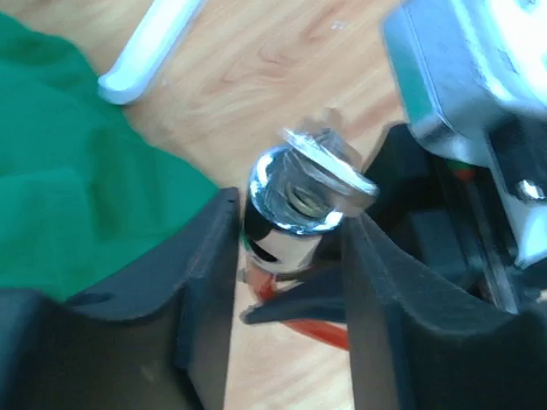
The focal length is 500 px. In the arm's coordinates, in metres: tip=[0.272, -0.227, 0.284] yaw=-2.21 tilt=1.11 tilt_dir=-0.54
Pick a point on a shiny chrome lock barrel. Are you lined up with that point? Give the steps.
Shiny chrome lock barrel: at (310, 190)
Where the gripper would land if lowered vertically: (293, 214)
Gap right in the image: about 0.012 m
Gap up in the image: about 0.001 m
Image right, in the arm's axes = (cos(yaw), sin(yaw)) = (cos(-2.21), sin(-2.21)) = (-0.597, -0.803)
Image up, in the arm's axes = (-sin(yaw), cos(yaw)) = (0.803, -0.597)
Move = gap right * image right + gap up * image up = 0.012 * (-0.597, -0.803) + 0.001 * (0.803, -0.597) = (-0.006, -0.010) m
Goal = tip + move = (0.272, -0.227) + (-0.006, -0.010) = (0.266, -0.237) m
Distance to move = sqrt((-0.006)^2 + (-0.010)^2) = 0.012 m
Lined up (within 0.02 m)? 0.012 < 0.02, so yes
